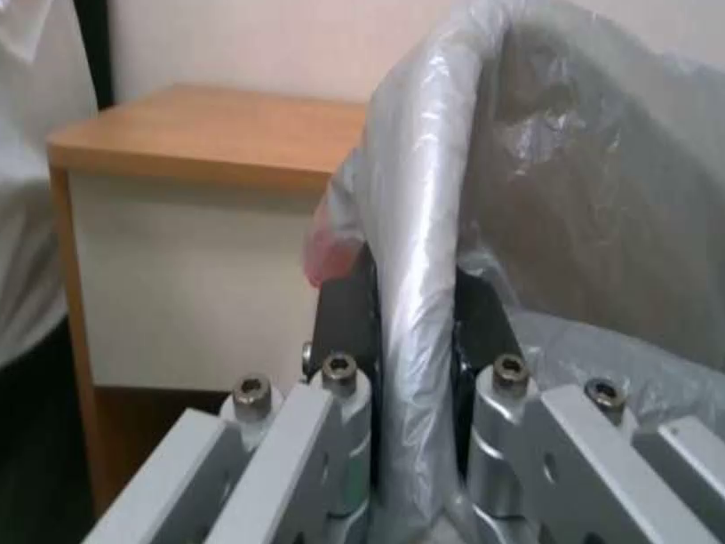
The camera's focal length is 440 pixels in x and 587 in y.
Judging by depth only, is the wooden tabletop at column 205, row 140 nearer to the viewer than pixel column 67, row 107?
Yes.
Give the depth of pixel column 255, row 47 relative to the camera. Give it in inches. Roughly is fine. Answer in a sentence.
The camera sees pixel column 255, row 47 at a depth of 24 inches.
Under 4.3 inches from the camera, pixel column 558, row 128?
No.
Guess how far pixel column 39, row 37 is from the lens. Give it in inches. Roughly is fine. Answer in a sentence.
The distance from the camera to pixel column 39, row 37 is 16 inches.
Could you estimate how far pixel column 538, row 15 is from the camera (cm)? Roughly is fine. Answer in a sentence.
The z-distance from the camera to pixel column 538, row 15 is 12 centimeters.
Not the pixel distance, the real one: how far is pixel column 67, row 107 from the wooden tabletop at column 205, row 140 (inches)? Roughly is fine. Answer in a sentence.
In the real scene, pixel column 67, row 107 and the wooden tabletop at column 205, row 140 are separated by 8 inches, point to point.
